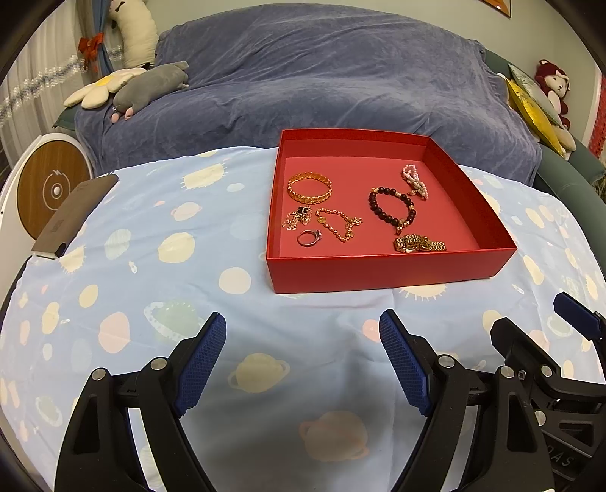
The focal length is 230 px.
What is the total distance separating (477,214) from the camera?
0.223 m

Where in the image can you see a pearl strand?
(415,182)

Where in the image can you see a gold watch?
(419, 243)

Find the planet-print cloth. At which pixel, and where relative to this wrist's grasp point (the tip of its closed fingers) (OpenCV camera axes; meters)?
(152, 273), offset (-0.160, -0.015, 0.078)

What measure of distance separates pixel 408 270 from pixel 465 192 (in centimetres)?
16.6

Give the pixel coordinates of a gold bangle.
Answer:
(310,187)

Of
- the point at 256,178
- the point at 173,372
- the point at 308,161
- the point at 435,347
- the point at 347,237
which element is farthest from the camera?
the point at 308,161

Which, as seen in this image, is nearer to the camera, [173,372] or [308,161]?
[173,372]

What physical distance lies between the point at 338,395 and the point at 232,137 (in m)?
0.822

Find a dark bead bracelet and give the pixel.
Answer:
(392,207)

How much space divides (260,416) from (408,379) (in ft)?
0.370

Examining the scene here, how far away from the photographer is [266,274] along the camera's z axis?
21.1cm

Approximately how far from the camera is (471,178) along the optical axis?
33.6cm

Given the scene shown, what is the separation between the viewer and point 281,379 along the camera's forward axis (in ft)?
0.500

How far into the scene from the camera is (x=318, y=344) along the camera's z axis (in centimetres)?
17.0

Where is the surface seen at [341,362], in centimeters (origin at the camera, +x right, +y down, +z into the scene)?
(2.7, 8.0, 16.0)

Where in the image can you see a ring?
(309, 238)

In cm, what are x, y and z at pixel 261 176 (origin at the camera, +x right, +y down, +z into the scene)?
(-6.1, -11.0, 31.2)

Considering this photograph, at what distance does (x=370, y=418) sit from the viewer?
132 millimetres

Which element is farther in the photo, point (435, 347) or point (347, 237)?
point (347, 237)

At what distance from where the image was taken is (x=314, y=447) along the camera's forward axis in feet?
0.392

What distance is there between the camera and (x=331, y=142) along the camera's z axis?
32.8cm

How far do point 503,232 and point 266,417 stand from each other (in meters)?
0.274
